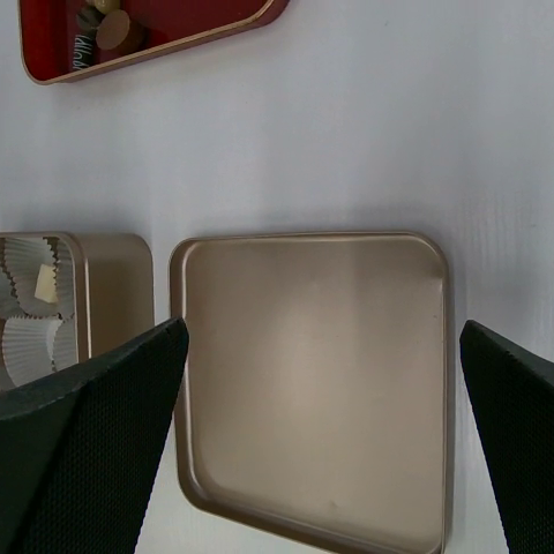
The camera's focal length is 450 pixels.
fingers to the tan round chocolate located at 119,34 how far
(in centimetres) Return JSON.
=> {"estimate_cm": 27.4}
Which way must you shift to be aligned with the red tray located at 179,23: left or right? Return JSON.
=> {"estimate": "left"}
